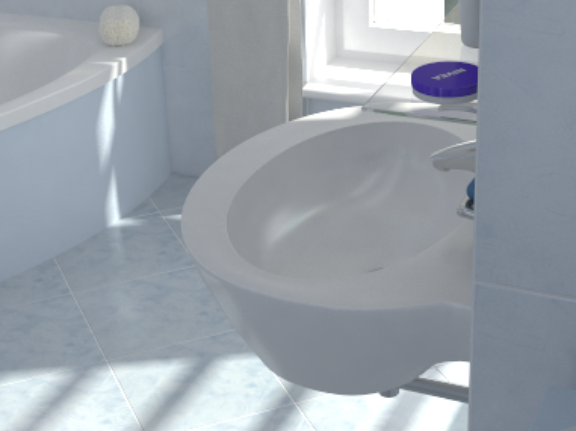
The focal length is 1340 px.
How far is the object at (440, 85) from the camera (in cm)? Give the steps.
Edge pixels: (411, 82), (477, 82)
Physical size ≈ 7.5 cm
Size in pixels = 477 − 411 = 66 px
Depth = focal length × physical size ÷ size in pixels = 1340 × 7.5 ÷ 66 = 152.3 cm
